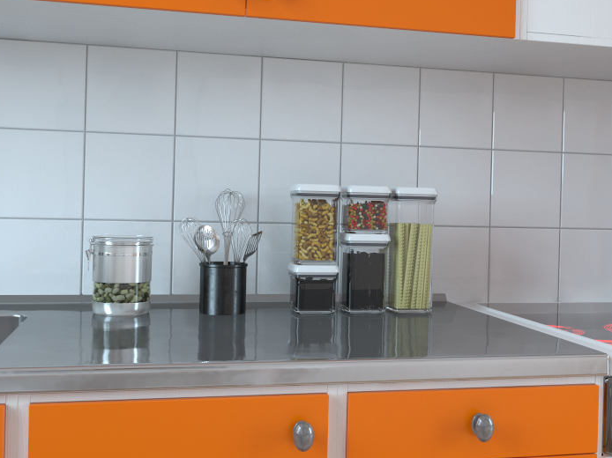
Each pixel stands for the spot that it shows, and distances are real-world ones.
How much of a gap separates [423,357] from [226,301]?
1.68 ft

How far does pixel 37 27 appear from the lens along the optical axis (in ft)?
4.99

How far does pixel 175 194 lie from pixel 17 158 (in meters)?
0.33

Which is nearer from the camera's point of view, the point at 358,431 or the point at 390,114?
the point at 358,431

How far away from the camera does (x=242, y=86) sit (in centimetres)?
173

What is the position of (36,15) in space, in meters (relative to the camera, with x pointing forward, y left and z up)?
(1.42, 0.49, 0.39)

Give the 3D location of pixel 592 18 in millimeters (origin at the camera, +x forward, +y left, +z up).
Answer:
(1522, -567, 417)

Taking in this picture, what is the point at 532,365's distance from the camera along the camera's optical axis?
1164 millimetres

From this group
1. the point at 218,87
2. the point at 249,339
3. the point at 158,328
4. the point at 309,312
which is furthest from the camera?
the point at 218,87

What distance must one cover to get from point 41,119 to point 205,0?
1.67 feet

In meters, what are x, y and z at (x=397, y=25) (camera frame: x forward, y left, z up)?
(1.43, -0.17, 0.38)

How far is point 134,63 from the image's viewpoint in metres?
1.69

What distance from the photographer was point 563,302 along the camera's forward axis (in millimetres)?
1862

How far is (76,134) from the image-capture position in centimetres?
167

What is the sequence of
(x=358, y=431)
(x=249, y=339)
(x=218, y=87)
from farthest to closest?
(x=218, y=87) > (x=249, y=339) > (x=358, y=431)

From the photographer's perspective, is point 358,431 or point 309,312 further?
point 309,312

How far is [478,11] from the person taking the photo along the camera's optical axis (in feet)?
4.79

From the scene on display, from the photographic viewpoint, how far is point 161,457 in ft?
3.47

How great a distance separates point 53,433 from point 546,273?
4.17 ft

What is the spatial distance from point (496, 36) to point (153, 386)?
2.99 feet

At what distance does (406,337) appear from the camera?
1.30 metres

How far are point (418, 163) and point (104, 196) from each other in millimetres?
714

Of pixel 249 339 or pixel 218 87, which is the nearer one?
pixel 249 339
